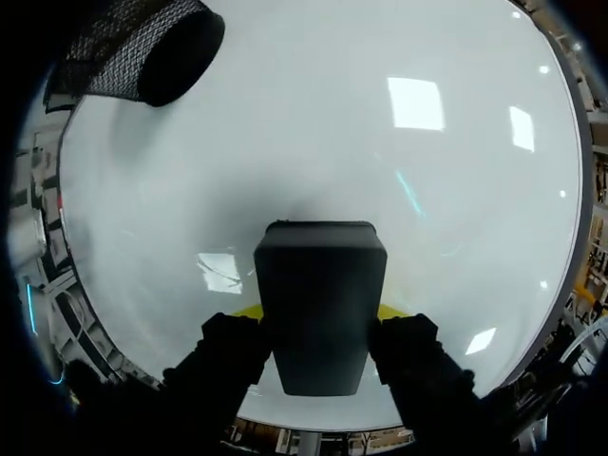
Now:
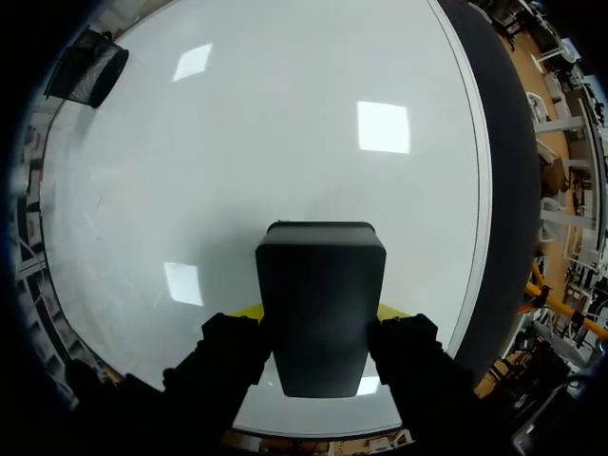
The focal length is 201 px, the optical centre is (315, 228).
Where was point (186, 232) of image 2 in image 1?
[451, 304]
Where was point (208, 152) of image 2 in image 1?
[488, 232]
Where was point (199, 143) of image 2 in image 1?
[481, 222]
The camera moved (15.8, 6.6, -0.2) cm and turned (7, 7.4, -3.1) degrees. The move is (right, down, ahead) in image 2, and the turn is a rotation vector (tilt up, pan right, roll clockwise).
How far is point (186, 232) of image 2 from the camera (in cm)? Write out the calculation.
Same point in image 1: (451, 304)
Lens distortion: too large to triangulate
Depth by eye ≈ 11.0 cm
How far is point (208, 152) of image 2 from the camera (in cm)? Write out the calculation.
Same point in image 1: (488, 232)
Lens distortion: too large to triangulate
Depth by eye ≈ 10.3 cm
